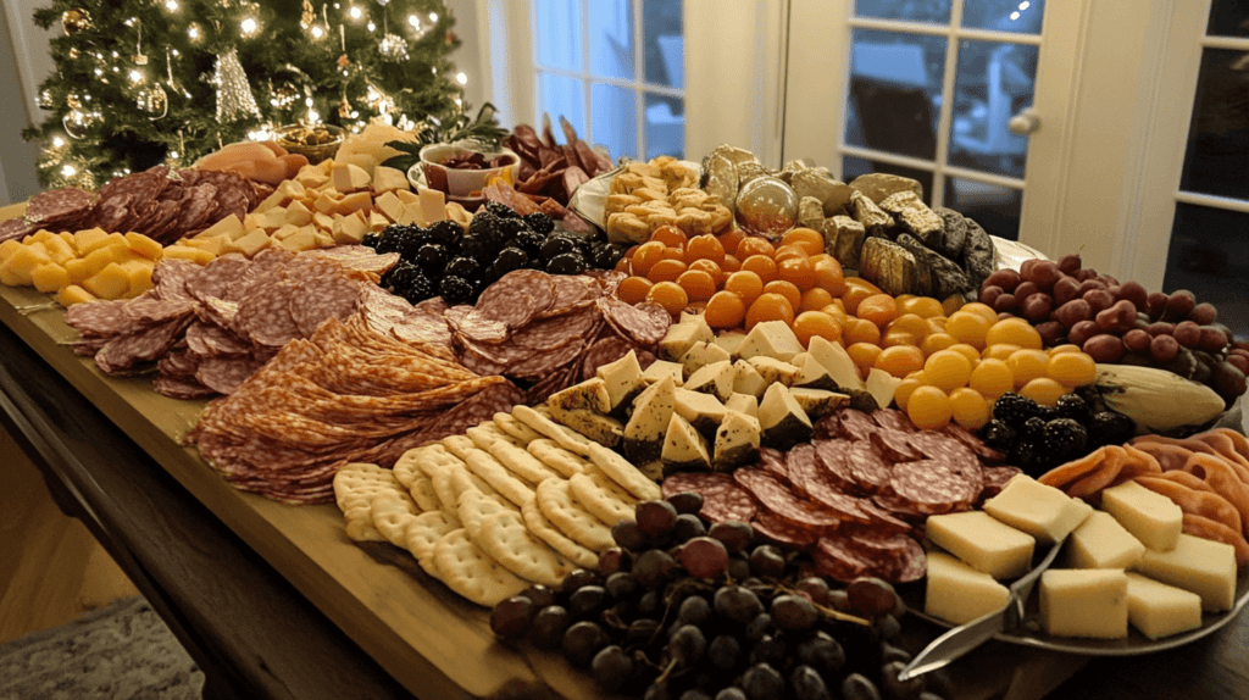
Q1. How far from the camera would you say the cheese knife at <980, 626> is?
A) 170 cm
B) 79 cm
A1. B

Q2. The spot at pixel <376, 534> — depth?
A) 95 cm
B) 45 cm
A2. A

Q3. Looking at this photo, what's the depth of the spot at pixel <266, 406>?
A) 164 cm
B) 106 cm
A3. B

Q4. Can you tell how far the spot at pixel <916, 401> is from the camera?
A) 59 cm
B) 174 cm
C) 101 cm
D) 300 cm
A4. C

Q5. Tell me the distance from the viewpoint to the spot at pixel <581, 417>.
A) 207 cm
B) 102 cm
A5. B

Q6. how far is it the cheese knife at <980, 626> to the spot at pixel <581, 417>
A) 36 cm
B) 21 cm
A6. A

